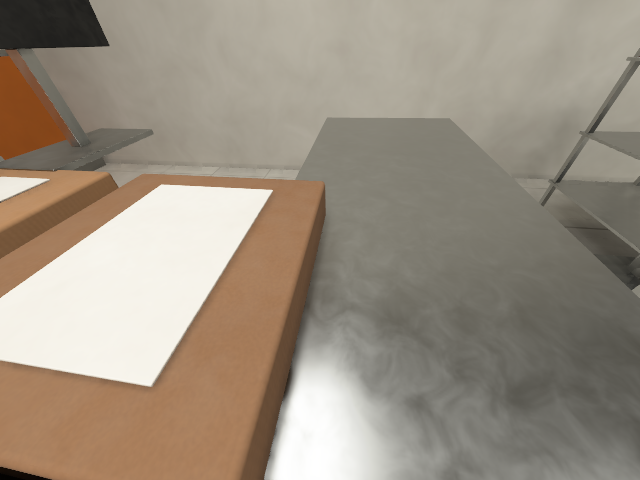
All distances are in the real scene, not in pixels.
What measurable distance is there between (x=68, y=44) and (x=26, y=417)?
42.11 inches

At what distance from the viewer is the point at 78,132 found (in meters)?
0.793

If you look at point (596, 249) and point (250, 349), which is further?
point (596, 249)

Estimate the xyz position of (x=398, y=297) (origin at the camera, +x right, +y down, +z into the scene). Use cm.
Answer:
(14.0, 10.2, 42.0)

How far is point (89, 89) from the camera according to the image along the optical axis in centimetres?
237.0

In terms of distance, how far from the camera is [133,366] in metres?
0.245

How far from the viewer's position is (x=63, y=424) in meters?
0.212

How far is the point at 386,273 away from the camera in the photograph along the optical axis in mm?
464

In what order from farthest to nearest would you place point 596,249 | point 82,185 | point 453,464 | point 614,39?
1. point 614,39
2. point 596,249
3. point 82,185
4. point 453,464

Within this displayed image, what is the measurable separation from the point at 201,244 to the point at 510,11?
2.488m

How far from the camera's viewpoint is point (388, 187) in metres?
0.732

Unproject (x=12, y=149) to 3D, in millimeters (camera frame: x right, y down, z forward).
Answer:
(-2768, -815, 2127)

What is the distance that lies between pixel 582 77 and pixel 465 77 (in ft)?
2.701

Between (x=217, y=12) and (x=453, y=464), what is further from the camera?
(x=217, y=12)

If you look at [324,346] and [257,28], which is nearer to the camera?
[324,346]

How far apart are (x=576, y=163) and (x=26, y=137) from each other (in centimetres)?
508.0

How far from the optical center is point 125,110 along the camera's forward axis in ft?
8.047

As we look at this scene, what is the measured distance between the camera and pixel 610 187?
1593 millimetres

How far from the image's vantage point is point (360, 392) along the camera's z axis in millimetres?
309

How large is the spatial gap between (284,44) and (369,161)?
170.5 cm

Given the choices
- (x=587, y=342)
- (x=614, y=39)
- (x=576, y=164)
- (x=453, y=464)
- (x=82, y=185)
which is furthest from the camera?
(x=576, y=164)

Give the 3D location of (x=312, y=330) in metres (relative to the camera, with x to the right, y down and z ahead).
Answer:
(-0.012, 0.144, 0.377)

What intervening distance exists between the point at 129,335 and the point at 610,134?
2.400 meters
